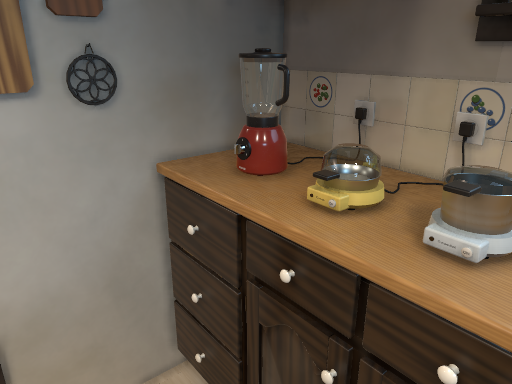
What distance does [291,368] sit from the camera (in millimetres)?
1048

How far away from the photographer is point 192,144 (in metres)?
1.481

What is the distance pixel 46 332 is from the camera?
1319mm

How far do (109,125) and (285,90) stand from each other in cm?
57.1

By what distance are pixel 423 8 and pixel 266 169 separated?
2.149ft

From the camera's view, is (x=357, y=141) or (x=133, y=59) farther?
(x=357, y=141)

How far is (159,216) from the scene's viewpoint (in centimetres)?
147.4

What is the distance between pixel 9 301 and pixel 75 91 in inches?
26.44

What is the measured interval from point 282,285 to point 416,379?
1.202 feet

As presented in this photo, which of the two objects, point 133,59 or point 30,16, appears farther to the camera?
point 133,59

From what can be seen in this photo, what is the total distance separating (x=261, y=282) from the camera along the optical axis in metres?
1.105

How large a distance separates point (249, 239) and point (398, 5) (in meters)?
0.844

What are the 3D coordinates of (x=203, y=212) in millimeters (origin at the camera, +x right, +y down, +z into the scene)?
(-163, 64, 1238)

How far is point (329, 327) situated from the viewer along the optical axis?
924mm

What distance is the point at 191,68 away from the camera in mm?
1396

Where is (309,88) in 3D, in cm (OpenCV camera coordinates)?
(21.0, -40.6, 156.1)

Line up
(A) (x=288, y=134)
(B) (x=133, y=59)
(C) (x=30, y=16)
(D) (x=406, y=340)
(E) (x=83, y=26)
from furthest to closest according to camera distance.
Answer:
(A) (x=288, y=134) → (B) (x=133, y=59) → (E) (x=83, y=26) → (C) (x=30, y=16) → (D) (x=406, y=340)

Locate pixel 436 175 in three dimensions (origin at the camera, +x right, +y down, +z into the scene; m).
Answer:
(0.559, -0.051, 1.231)

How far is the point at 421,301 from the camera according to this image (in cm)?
67.5

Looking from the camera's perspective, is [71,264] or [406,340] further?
[71,264]

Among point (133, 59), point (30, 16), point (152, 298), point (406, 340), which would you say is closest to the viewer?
point (406, 340)

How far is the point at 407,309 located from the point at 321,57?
3.444ft

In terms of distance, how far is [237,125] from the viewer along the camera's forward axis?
1589 mm
